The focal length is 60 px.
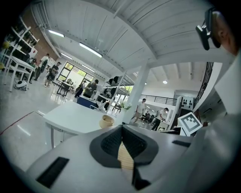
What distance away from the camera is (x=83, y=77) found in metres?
4.118

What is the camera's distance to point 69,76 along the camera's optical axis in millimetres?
3588

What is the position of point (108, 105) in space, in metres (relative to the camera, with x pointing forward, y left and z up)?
(1.430, 0.294, -0.220)

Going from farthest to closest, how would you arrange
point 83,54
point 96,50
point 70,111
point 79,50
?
1. point 83,54
2. point 79,50
3. point 96,50
4. point 70,111

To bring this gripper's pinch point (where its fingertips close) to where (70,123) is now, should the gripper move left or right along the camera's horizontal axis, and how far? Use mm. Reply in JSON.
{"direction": "left", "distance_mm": 341}

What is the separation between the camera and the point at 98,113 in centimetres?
80.1

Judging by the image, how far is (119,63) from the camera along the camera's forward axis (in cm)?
269.3

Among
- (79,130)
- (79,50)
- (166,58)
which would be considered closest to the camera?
(79,130)

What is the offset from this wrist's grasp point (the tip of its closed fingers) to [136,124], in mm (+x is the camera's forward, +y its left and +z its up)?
(1160, -385, -598)

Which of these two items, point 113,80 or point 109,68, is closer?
point 113,80

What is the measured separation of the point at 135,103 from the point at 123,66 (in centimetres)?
218.7

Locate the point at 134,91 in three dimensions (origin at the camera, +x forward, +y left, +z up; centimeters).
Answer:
(158.7, -41.2, 15.3)

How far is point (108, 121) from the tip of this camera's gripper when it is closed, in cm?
57.1

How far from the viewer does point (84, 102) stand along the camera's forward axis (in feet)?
5.968

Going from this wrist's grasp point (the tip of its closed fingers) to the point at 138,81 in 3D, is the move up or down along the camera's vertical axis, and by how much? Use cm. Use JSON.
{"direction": "up", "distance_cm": 52.8}

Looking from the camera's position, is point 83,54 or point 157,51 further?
point 83,54

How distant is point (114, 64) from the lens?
2719 mm

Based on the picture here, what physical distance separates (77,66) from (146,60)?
200.55 inches

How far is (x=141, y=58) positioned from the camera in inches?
71.78

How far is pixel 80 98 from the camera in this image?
1.745m

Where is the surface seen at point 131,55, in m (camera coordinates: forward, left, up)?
(1.921, -0.418, 1.626)

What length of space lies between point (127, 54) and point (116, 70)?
167.1cm

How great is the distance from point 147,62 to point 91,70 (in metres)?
4.118

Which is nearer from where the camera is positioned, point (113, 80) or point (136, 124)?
point (136, 124)

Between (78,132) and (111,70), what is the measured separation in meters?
4.072

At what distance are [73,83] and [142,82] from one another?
502.5 centimetres

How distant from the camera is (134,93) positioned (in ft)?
5.248
